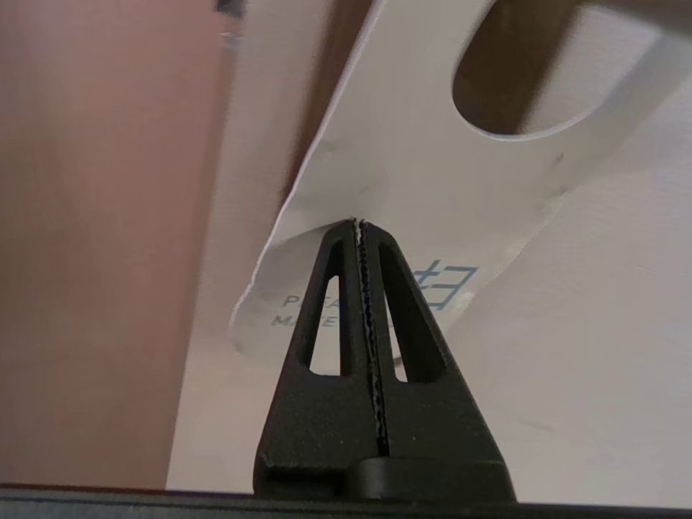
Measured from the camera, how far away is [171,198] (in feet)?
1.153

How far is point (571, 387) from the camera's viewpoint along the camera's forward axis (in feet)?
0.720

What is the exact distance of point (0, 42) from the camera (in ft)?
1.087

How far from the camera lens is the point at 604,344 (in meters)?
0.206

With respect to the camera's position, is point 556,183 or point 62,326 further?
point 62,326

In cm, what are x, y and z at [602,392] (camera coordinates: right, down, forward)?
(11.5, 6.0, 21.7)

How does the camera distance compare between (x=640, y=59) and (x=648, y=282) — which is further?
(x=648, y=282)

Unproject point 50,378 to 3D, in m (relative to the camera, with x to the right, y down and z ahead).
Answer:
(-0.328, 0.132, 0.488)

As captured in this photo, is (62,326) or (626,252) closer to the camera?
(626,252)

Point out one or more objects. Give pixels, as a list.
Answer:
- sign (411, 143)

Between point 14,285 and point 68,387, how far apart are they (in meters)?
0.127

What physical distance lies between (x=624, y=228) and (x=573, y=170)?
0.033 meters

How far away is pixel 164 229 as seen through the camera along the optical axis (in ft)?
1.198

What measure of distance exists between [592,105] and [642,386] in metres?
0.127

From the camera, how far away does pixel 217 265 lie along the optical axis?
228 millimetres

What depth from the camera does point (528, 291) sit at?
0.202 meters

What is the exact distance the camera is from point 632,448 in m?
0.226

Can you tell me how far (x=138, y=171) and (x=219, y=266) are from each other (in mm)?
171
